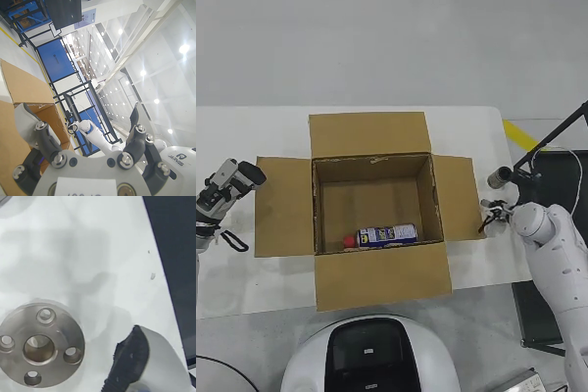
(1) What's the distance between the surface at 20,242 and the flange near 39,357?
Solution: 7.4 centimeters
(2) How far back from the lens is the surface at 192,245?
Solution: 77.2 centimeters or so.
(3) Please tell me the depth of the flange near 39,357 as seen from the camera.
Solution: That's 12.9 centimeters.
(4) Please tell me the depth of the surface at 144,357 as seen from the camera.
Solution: Roughly 9.0 centimeters.
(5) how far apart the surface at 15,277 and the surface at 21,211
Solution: My estimate is 3.9 centimeters.
